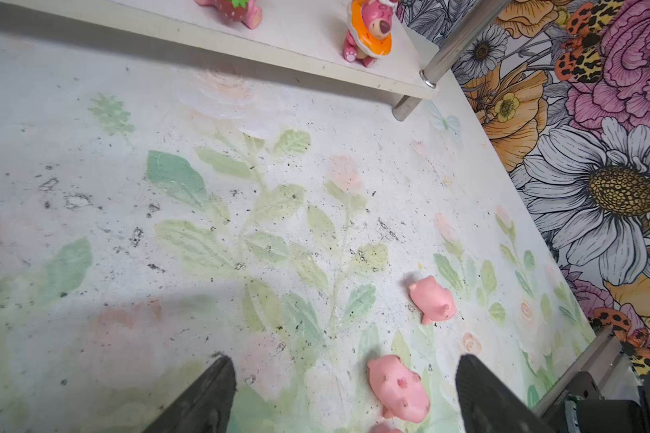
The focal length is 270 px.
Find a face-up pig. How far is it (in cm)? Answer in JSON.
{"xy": [396, 386], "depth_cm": 19.7}
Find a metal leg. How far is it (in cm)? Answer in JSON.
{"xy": [461, 38], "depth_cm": 33.3}
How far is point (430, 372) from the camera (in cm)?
25.0
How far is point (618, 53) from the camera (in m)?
0.51
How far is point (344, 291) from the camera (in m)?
0.24
